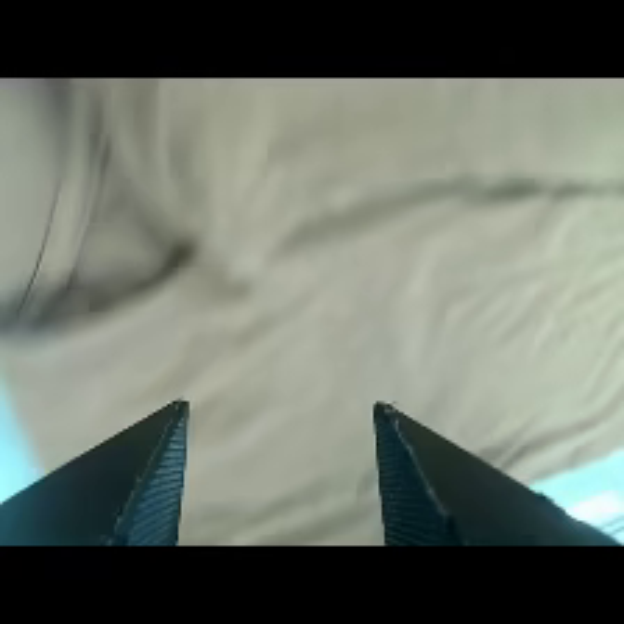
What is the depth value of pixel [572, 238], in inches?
12.9

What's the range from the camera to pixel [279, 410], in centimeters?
29.4

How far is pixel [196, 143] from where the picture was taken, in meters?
0.208

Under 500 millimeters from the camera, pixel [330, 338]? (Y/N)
Y.

